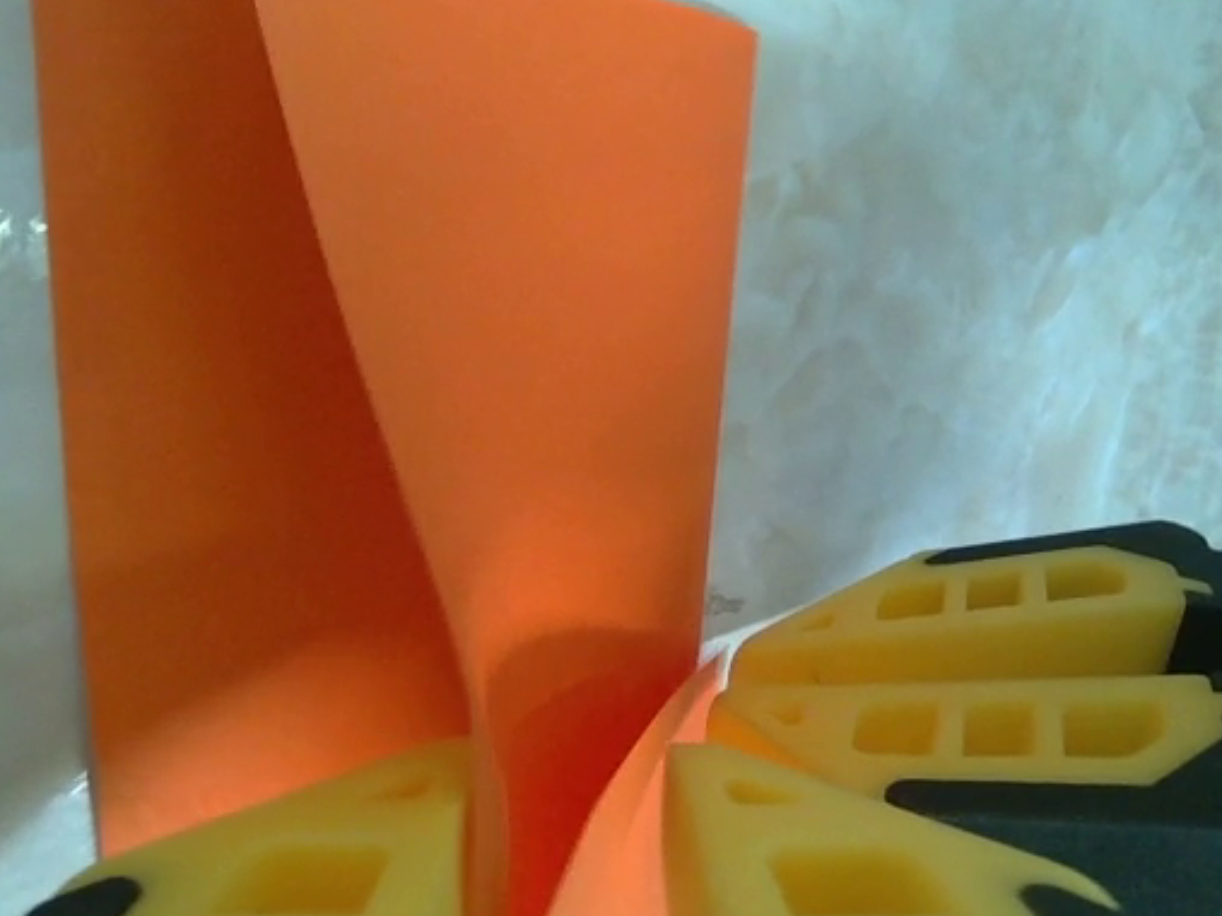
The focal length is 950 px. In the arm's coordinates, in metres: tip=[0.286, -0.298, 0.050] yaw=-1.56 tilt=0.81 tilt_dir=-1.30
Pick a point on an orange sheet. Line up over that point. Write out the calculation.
Orange sheet: pixel (504, 160)
Spot straight below the gripper: (389, 668)
Error right in the image ≈ 0.019 m
Error up in the image ≈ 0.060 m
Image right, in the arm's axes = (cos(yaw), sin(yaw)) = (cos(-1.56), sin(-1.56)) = (0.011, -1.000)
Image up, in the arm's axes = (-sin(yaw), cos(yaw)) = (1.000, 0.011)
Move = error right * image right + error up * image up = 0.019 * (0.011, -1.000) + 0.060 * (1.000, 0.011) = (0.060, -0.018) m
New position = tip + move = (0.286, -0.298) + (0.060, -0.018) = (0.346, -0.316) m
Length of the move = sqrt(0.060^2 + (-0.018)^2) = 0.063 m
Lined up before the move (within 0.02 m)? 0.063 >= 0.02, so no
